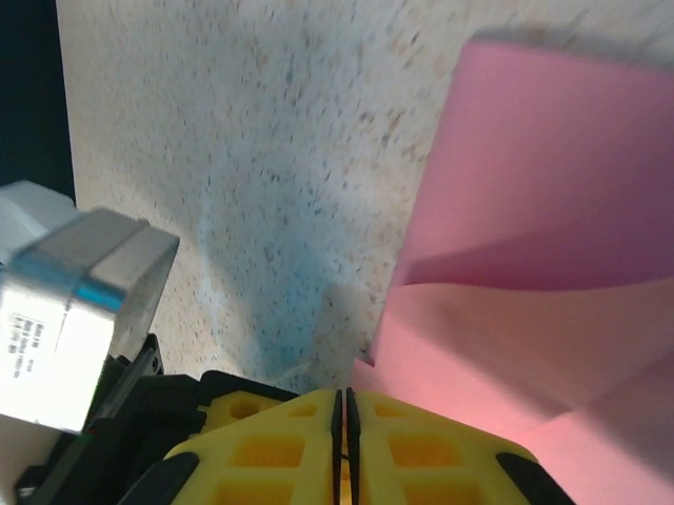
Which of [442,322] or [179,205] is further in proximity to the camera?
[179,205]

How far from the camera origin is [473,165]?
3.98 inches

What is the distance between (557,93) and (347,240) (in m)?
0.076

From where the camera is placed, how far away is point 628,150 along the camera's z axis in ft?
0.252

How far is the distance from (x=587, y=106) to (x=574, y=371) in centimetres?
5.6

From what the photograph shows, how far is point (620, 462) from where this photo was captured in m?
0.086

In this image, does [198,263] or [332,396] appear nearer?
[332,396]

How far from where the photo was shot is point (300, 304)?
16.8 cm

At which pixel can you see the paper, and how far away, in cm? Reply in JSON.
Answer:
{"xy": [527, 316], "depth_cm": 9.6}

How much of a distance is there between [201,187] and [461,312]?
6.55 inches

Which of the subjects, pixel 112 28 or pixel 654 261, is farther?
pixel 112 28

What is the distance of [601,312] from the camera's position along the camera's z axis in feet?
0.276

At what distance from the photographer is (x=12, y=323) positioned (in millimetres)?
87

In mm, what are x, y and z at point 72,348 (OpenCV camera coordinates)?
(-59, 20, 90)

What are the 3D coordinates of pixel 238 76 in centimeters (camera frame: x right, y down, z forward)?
(-4.4, -7.9, 17.9)

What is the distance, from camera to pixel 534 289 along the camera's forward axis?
9.4cm

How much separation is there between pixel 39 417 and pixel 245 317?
11.2cm

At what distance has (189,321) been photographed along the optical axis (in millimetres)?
271
